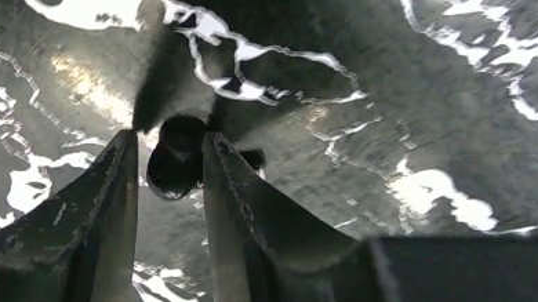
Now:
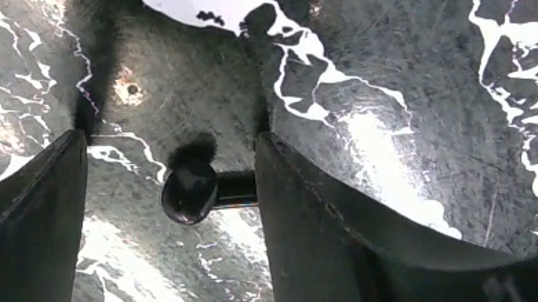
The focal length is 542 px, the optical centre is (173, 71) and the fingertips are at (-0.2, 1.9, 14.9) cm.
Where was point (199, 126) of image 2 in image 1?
[147, 122]
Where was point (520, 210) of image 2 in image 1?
out of view
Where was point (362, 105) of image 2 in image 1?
[294, 75]
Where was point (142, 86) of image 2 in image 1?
[81, 93]
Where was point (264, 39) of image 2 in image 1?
[163, 28]
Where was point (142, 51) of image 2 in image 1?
[66, 62]
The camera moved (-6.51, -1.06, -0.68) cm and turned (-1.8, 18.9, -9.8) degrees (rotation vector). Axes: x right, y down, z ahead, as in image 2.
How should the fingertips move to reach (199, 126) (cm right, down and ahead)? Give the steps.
Same point in image 1: (147, 122)
Lens distortion: small
Corrected for the turn = (147, 122) rotated by (1.8, -18.9, 9.8) degrees = (-49, 86)
Shift in x = -49 − 199 = -248 px
Pixels from centre = -49 − 173 = -222 px
Depth = (focal length × move right − pixels from centre × move ahead) / shift = (542 × (-6.51) − (-222) × (-0.68)) / (-248) = (-3528.42 − 150.96) / (-248) = -3679.38 / (-248) = 14.8 cm
Right of the camera = (x − centre x) × depth / focal length = (199 − 173) × 14.8 / 542 = 0.7 cm
Down from the camera = (y − centre y) × depth / focal length = (126 − 71) × 14.8 / 542 = 1.5 cm
From the fingertips = (right, down, depth) − fingertips = (0.7, 1.5, 14.8) − (-0.2, 1.9, 14.9) = (0.9, -0.4, -0.1) cm
Between the fingers? yes
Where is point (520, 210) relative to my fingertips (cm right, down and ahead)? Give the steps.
Same point in image 1: out of view, so can't triangulate
Estimated depth ≈ 16.3 cm
Right of the camera ≈ 10.6 cm
Down from the camera ≈ 4.2 cm
From the fingertips = (right, down, depth) − fingertips = (10.6, 4.2, 16.3) − (-0.2, 1.9, 14.9) = (10.8, 2.3, 1.4) cm
Between the fingers? no
